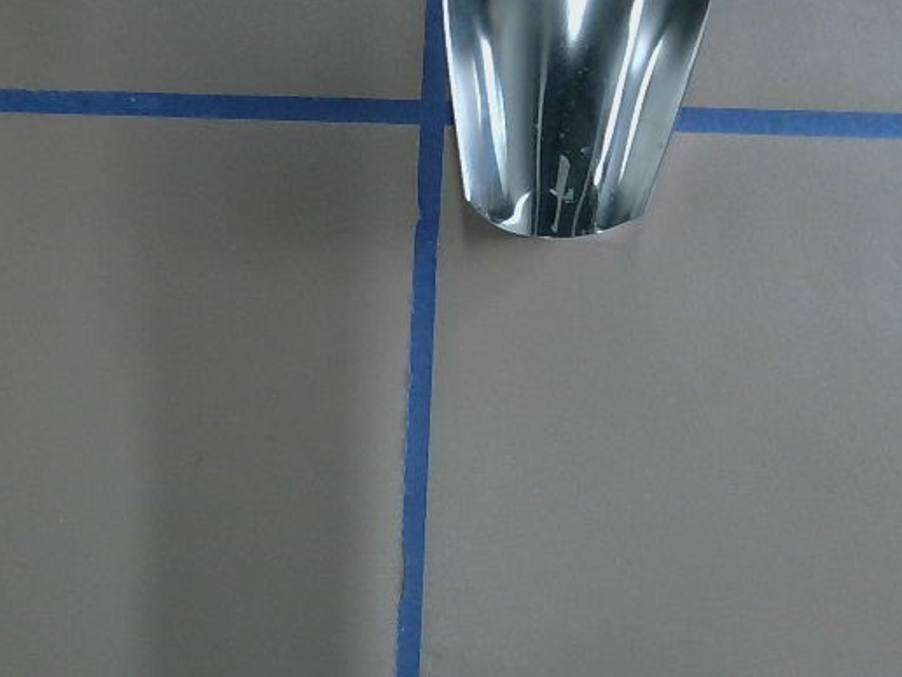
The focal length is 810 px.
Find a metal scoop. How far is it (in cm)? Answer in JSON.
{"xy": [581, 30], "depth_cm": 30.1}
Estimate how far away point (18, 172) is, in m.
0.346
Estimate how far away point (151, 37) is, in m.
0.341
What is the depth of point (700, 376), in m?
0.329
